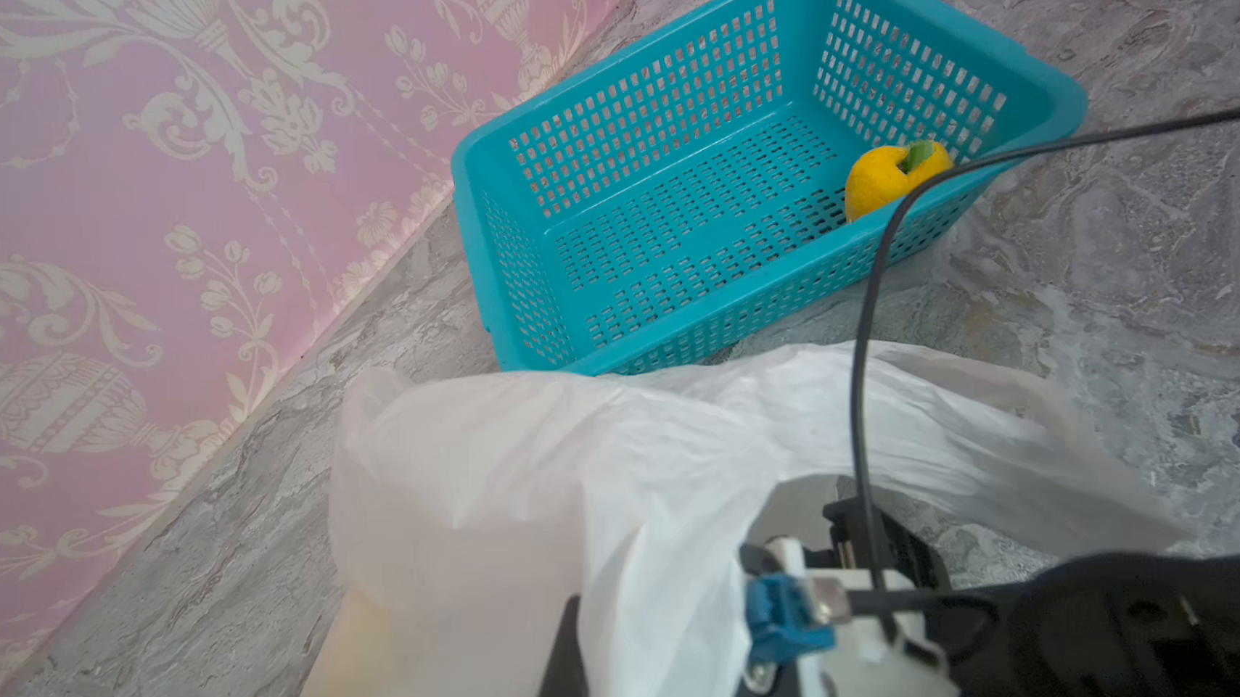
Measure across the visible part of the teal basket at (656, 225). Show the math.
Physical span ≈ 35.7 cm
Edge pixels: (479, 304), (992, 30)
Span in pixels = √((992 - 479)² + (304 - 30)²) = 582 px
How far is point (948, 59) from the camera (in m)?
0.32
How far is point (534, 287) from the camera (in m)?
0.39
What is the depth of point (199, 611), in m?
0.40
